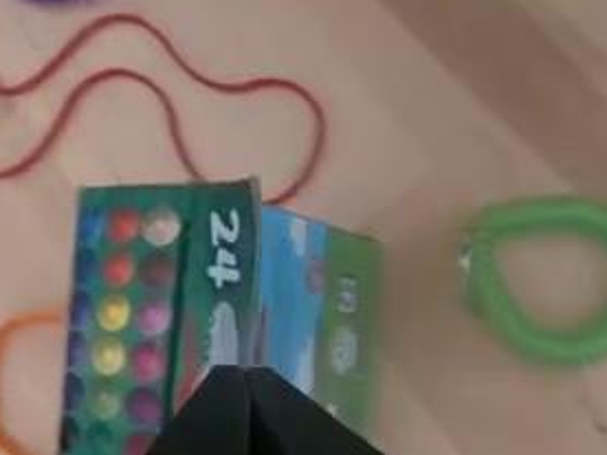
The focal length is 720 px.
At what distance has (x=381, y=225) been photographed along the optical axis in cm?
21.7

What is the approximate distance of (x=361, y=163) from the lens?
0.219 metres

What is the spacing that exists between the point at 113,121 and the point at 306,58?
0.065m

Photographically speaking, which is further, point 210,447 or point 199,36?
point 199,36

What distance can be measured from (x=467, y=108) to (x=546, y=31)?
0.030m

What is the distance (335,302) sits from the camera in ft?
0.625

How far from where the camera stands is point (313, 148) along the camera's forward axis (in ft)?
0.726

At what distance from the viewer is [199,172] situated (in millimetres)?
224

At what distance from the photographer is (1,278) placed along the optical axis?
22.6cm

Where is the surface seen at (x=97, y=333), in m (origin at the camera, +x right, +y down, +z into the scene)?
(-0.039, 0.020, 0.130)

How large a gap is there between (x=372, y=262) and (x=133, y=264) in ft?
0.323

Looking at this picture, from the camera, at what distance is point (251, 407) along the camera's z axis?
0.287 feet

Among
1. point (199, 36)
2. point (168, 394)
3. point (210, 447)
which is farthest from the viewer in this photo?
point (199, 36)

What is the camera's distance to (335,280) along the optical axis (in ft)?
0.630

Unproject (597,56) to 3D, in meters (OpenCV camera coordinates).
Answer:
(0.080, -0.047, 0.217)

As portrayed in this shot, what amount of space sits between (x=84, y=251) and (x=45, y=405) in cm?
11.1

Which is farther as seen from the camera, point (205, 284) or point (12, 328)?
point (12, 328)

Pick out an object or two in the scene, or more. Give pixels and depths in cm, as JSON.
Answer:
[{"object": "green coil", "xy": [568, 280], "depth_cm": 20.9}]
